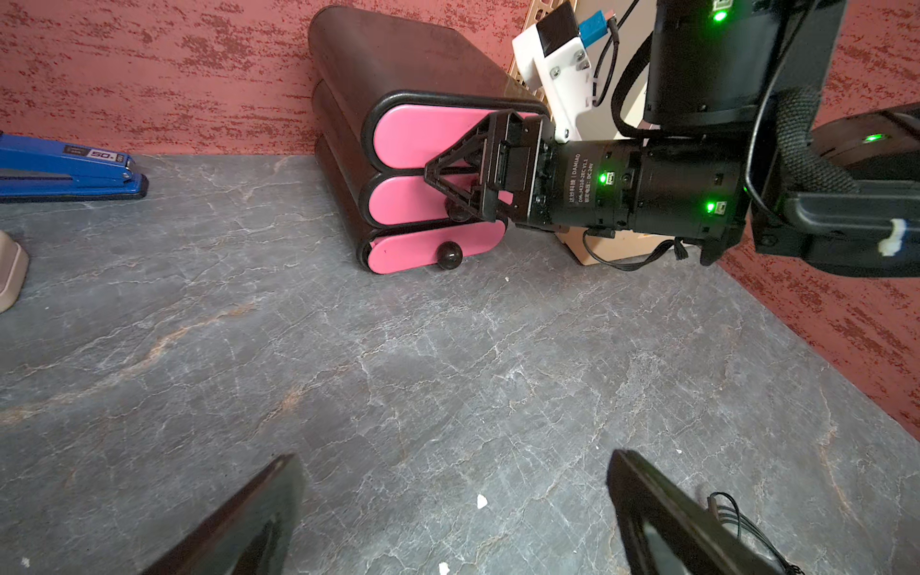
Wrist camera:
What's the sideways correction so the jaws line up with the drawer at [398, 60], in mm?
Left 50 mm.

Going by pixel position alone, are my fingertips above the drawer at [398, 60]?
No.

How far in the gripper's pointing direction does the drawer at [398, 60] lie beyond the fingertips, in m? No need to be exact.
0.27 m.

